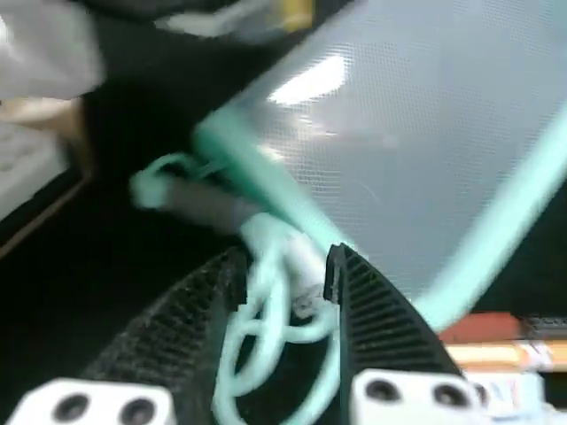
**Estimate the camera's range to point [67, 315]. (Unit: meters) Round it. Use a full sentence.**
The range from the camera to point [67, 315] is 0.15m.

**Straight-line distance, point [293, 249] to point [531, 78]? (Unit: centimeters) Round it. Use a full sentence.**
The segment joining point [293, 249] and point [531, 78] has a length of 17cm.

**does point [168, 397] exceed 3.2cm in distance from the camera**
yes

